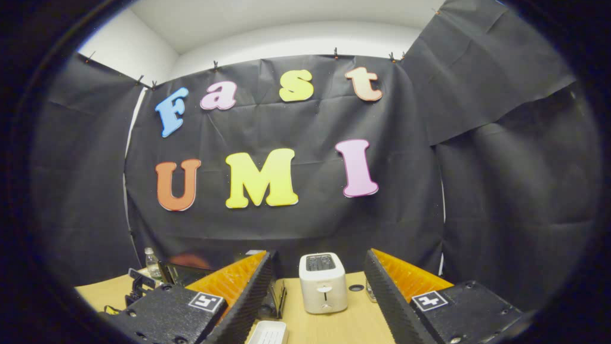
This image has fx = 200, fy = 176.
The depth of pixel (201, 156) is nine hundred three millimetres.
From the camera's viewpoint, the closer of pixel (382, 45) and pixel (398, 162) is pixel (398, 162).
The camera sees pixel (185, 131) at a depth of nine hundred thirty-five millimetres.
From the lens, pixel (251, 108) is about nine hundred eighty-one millimetres away.
